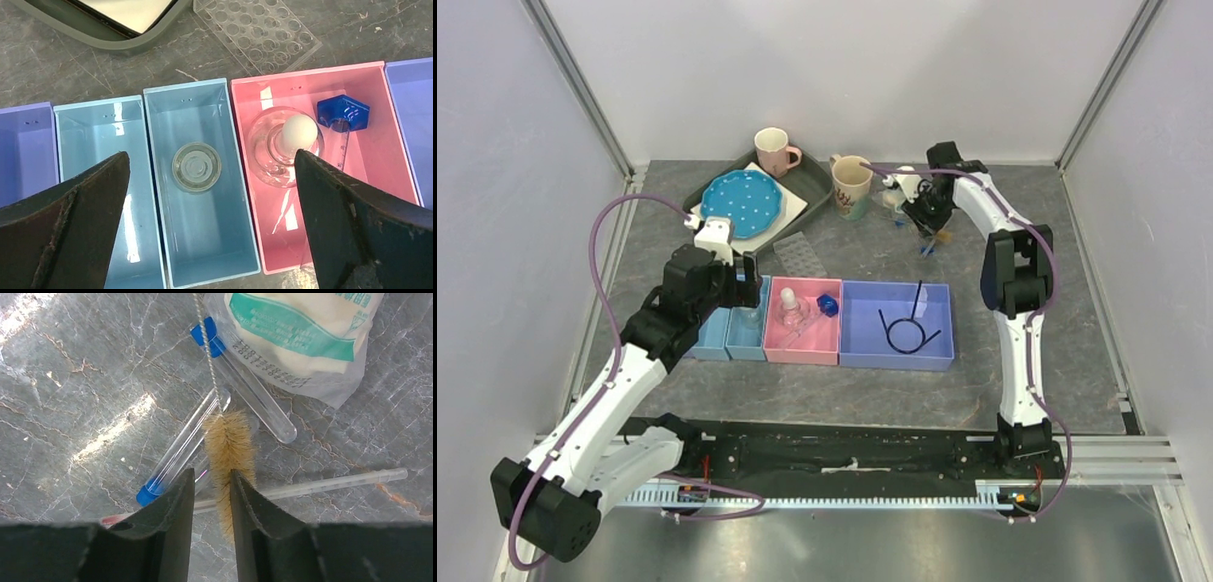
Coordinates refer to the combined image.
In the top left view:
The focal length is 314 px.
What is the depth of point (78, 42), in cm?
35.2
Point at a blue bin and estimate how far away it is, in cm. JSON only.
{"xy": [196, 247], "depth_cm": 31.8}
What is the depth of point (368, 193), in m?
0.092
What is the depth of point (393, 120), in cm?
29.0
